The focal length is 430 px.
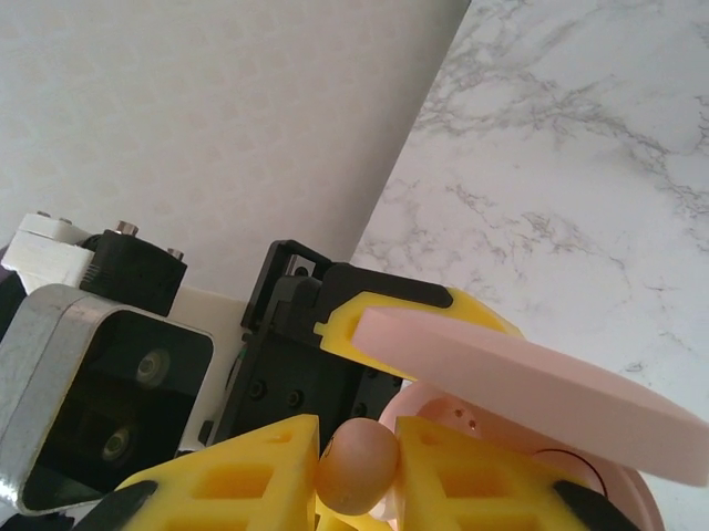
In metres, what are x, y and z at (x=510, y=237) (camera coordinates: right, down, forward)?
(0.180, -0.033, 0.506)

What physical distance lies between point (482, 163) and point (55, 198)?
55.6cm

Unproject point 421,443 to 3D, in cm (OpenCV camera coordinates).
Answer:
(1.1, 3.1, 7.6)

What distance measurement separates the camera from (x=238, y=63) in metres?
0.613

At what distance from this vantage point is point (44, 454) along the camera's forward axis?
3.17 inches

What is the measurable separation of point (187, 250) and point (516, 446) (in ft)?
2.124

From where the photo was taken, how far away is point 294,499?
0.205ft

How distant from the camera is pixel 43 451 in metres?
0.080

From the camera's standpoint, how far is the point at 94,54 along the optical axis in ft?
1.722

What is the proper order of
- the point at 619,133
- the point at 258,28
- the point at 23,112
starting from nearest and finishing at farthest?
1. the point at 619,133
2. the point at 23,112
3. the point at 258,28

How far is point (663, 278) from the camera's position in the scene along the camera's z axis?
0.371 metres

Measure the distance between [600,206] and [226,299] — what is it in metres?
0.412

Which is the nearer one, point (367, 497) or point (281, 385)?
point (367, 497)

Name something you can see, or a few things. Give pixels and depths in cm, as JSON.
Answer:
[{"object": "pinkish-orange earbud", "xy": [357, 465], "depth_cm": 8.2}]

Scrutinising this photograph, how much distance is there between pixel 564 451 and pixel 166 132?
0.633 metres

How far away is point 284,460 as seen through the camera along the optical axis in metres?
0.069

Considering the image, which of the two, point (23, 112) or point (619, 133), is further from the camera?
point (23, 112)

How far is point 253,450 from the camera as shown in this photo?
72 millimetres
